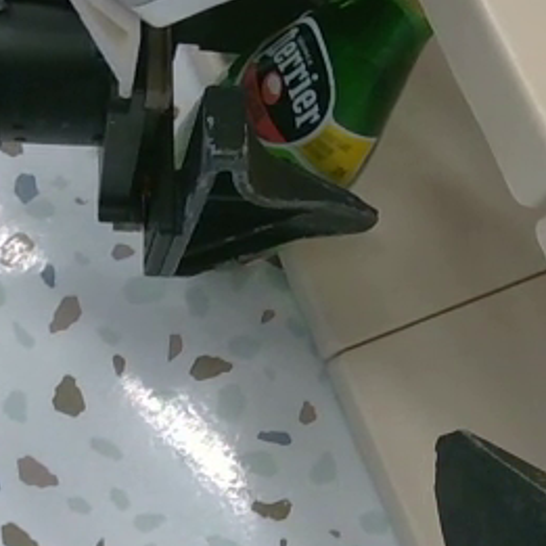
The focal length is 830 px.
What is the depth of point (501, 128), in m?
0.194
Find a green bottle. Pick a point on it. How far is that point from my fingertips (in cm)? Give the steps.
Where the fingertips would meet: at (195, 451), depth ≈ 14.9 cm
Green bottle: at (323, 86), depth ≈ 25.8 cm
Ahead = object depth - fingertip depth = 25.8 - 14.9 = 10.9 cm
Right of the fingertips ≈ 3.9 cm
Down from the fingertips ≈ -10.1 cm
Straight-line distance = sqrt(ahead^2 + right^2 + down^2) = sqrt(10.9^2 + 3.9^2 + (-10.1)^2) = 15.4 cm
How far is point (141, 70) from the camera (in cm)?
20.8
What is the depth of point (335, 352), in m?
0.386
